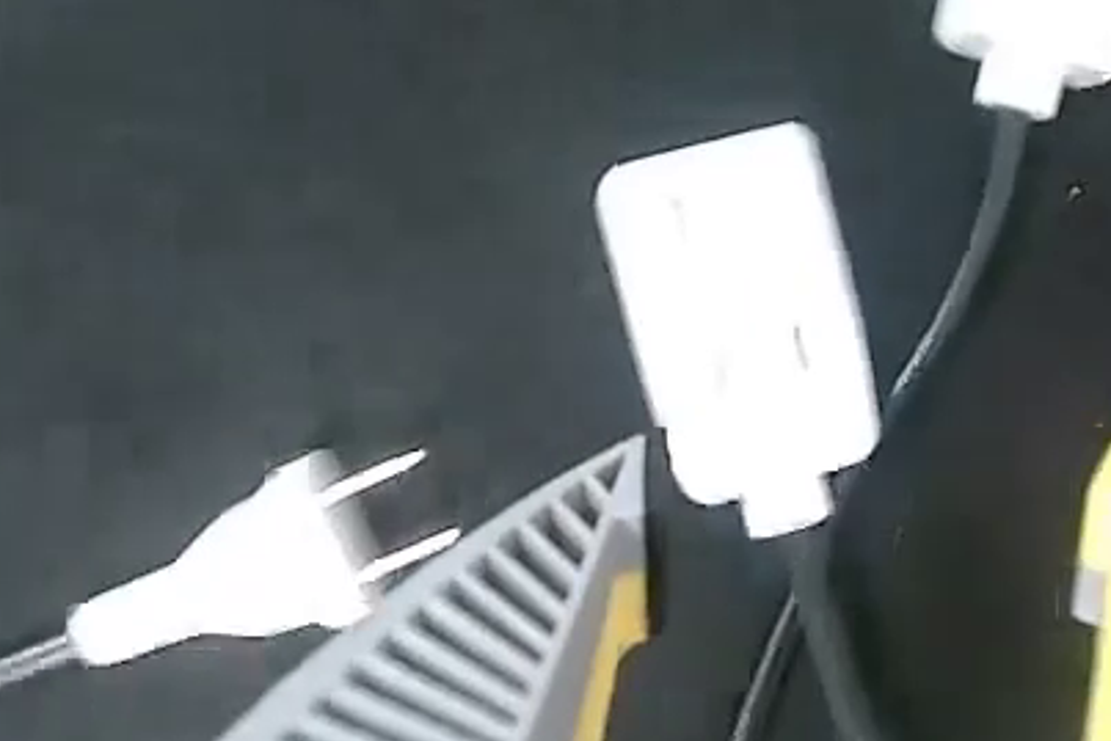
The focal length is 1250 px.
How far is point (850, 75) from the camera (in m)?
0.203
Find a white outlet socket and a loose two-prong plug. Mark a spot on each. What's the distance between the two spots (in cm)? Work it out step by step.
White outlet socket: at (737, 326), depth ≈ 18.8 cm
Loose two-prong plug: at (285, 546), depth ≈ 18.9 cm
Gap in the image plane ≈ 7.6 cm
Depth gap = 18.9 - 18.8 = 0.1 cm
Distance = sqrt(gap in the image plane^2 + depth gap^2) = sqrt(7.6^2 + 0.1^2) = 7.6 cm
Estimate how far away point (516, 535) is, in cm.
11.2
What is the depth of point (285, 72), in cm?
19.5
